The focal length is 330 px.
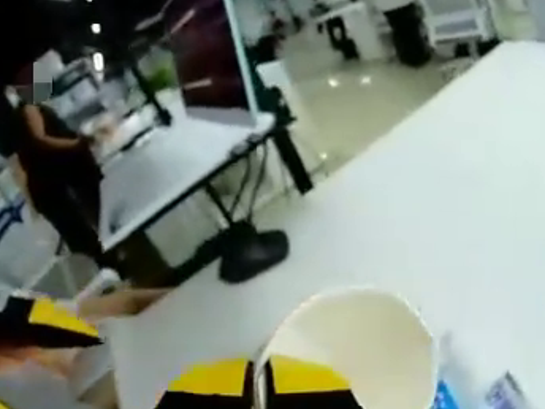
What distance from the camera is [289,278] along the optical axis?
0.386 metres

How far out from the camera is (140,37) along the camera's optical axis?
162.56 inches

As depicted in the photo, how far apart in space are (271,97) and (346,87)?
322.5 cm

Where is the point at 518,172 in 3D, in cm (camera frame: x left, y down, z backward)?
(-31.5, -4.1, -34.2)

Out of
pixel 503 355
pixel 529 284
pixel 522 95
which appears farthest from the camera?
pixel 522 95

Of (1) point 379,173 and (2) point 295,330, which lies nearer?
(2) point 295,330

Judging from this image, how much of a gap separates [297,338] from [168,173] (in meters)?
0.370

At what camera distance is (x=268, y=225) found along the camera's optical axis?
19.70 inches

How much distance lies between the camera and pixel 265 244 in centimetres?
42.2

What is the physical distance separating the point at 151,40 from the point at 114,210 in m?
4.665

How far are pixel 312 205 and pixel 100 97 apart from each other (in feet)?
14.160

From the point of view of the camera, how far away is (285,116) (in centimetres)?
52.8

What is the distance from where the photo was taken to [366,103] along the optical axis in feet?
9.333

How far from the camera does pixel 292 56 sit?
4493 millimetres

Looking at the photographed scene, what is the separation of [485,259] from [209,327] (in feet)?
1.015

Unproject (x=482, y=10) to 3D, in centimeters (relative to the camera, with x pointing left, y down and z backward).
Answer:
(-172.4, -154.6, -197.3)

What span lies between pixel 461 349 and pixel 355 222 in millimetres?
220

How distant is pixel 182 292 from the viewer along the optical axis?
0.448 metres

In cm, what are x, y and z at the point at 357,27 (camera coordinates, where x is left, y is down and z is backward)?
(-106.0, -213.3, -358.7)

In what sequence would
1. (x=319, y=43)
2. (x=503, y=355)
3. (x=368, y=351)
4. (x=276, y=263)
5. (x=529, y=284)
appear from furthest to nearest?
(x=319, y=43) > (x=276, y=263) > (x=529, y=284) > (x=503, y=355) > (x=368, y=351)

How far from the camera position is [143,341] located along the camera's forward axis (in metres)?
0.390

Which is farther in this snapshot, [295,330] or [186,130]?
[186,130]

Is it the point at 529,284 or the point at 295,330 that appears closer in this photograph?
the point at 295,330
